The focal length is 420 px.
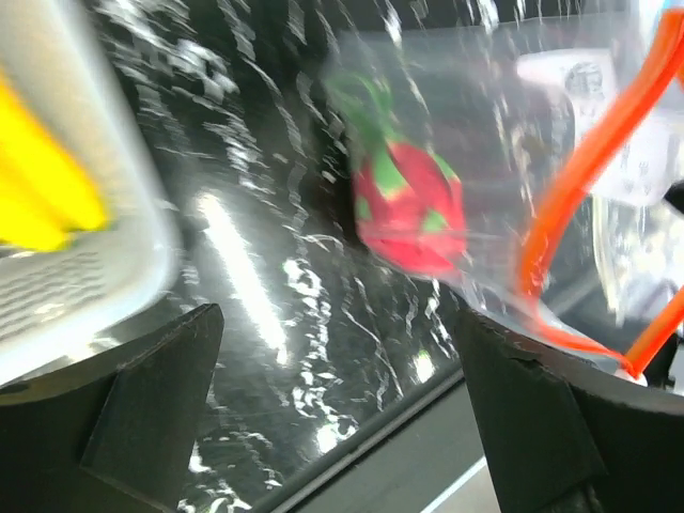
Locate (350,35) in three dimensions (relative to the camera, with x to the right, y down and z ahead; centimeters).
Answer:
(0.6, -20.4, 37.5)

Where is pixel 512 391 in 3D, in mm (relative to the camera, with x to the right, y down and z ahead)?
(41, 32, 100)

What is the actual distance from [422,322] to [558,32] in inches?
15.13

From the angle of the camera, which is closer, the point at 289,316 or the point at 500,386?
the point at 500,386

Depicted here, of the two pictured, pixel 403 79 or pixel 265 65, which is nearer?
pixel 265 65

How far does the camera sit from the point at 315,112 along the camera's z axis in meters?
0.372

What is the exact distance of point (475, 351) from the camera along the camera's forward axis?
0.128 m

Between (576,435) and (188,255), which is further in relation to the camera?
(188,255)

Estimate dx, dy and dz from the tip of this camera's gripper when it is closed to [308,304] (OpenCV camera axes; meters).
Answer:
(-0.032, 0.022, 0.248)

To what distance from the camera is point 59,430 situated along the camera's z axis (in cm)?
6.6

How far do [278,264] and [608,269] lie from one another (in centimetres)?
49.6

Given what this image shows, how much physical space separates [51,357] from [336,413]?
0.923 ft

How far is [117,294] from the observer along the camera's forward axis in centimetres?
23.1

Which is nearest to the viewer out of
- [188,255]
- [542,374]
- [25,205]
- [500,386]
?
[542,374]

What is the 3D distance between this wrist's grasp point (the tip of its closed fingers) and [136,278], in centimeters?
14.3

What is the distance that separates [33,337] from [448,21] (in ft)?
1.450

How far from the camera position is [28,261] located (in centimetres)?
25.1

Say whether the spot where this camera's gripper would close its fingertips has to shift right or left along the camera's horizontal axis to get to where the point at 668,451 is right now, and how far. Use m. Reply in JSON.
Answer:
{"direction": "right", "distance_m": 0.044}

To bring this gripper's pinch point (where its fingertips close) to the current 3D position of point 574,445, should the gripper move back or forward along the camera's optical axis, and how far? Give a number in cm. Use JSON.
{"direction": "back", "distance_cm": 7.6}

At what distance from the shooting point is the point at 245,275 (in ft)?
1.196

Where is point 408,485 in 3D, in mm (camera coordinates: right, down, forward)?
(77, 268, 491)

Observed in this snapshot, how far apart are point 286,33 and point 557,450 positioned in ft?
1.195

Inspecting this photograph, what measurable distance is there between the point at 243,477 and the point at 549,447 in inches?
14.99

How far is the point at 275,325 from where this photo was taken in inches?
15.15

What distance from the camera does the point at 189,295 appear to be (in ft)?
1.133

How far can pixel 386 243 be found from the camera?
1.195 feet

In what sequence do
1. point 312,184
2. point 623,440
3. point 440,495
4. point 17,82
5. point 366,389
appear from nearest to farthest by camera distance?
1. point 623,440
2. point 17,82
3. point 312,184
4. point 366,389
5. point 440,495
